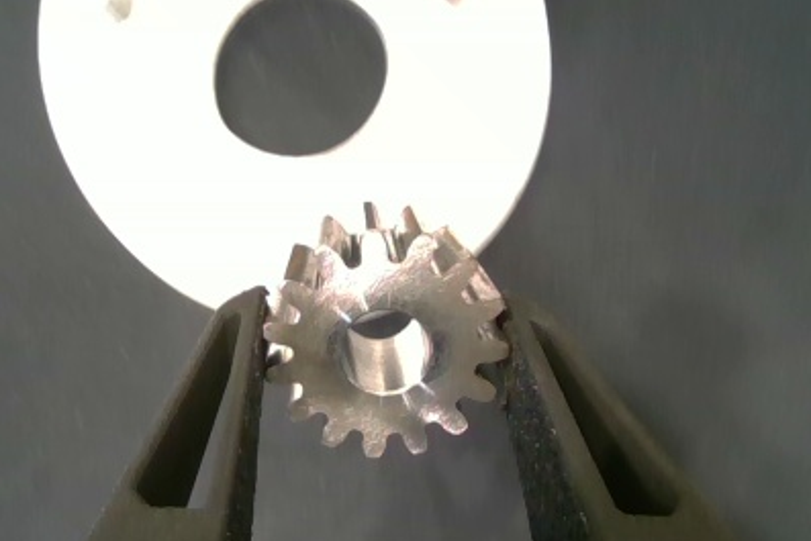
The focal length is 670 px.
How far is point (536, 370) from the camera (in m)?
0.098
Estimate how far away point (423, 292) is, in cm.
10.7
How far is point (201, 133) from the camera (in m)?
0.184
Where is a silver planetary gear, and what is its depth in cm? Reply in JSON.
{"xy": [385, 354], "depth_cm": 12.0}
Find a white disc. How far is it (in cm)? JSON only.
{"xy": [141, 150], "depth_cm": 18.4}
